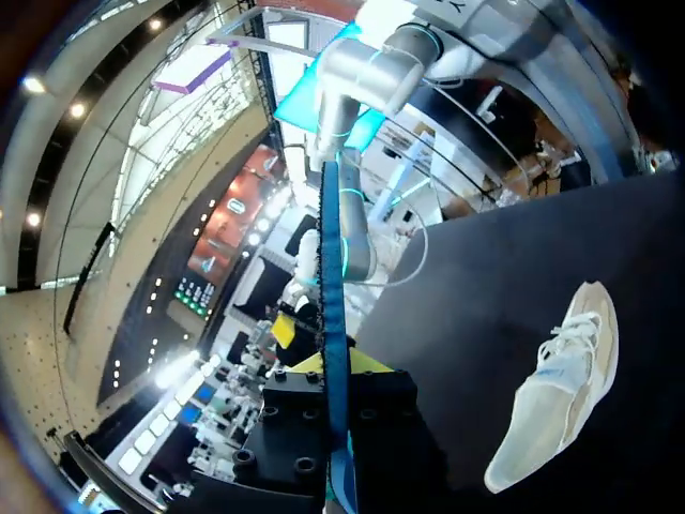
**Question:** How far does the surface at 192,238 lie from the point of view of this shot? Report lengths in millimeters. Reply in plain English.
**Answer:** In camera coordinates, the surface at 192,238 has a depth of 5557 millimeters.

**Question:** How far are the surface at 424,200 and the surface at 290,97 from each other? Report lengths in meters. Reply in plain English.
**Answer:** The vector from the surface at 424,200 to the surface at 290,97 has a length of 2.855 meters.

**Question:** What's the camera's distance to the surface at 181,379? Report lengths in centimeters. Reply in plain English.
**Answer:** The surface at 181,379 lies at roughly 505.0 centimeters from the camera.

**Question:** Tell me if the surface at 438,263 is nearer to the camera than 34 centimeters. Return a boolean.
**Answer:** false

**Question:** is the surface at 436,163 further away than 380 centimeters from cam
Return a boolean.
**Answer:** false

